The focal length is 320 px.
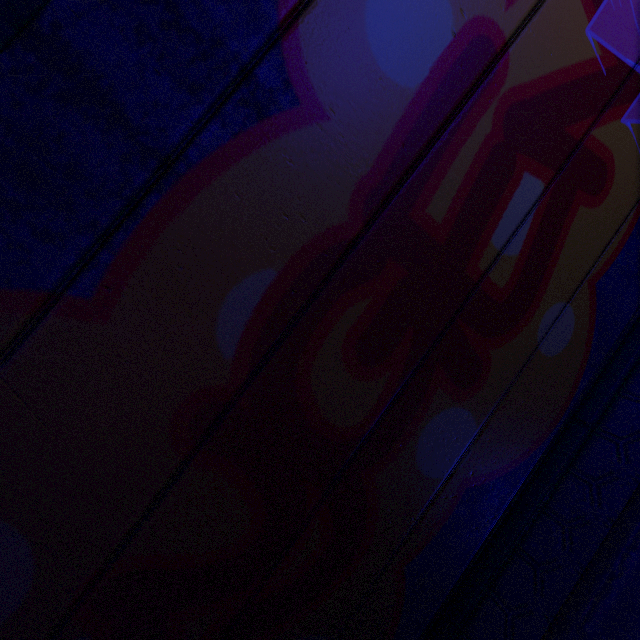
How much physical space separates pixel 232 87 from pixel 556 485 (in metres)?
3.67

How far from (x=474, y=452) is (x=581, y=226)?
189 cm

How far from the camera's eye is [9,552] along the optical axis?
139 cm

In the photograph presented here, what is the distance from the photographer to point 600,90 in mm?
2195

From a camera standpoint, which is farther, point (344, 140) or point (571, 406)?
point (571, 406)

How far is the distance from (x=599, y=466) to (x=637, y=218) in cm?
208

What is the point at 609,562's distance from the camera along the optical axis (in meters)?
2.24

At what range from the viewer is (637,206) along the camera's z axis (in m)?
2.63

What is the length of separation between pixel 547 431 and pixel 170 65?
11.8ft

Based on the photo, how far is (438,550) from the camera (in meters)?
2.54

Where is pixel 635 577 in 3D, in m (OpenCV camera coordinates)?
(2.06, 1.68, 2.09)

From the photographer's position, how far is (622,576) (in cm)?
213

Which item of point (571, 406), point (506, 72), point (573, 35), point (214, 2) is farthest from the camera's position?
point (571, 406)

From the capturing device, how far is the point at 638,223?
106 inches

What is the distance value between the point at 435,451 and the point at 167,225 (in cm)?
221

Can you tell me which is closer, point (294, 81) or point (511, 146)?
point (294, 81)

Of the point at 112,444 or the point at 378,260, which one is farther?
the point at 378,260

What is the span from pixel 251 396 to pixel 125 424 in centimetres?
58

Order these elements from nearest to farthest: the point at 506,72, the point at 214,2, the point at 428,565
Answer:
1. the point at 214,2
2. the point at 506,72
3. the point at 428,565

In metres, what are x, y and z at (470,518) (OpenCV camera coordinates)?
(1.23, 1.63, 2.62)

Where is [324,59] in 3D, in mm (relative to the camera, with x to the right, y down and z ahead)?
(21, -1200, 1475)

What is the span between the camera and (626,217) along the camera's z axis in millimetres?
2600

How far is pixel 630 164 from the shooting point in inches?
97.7
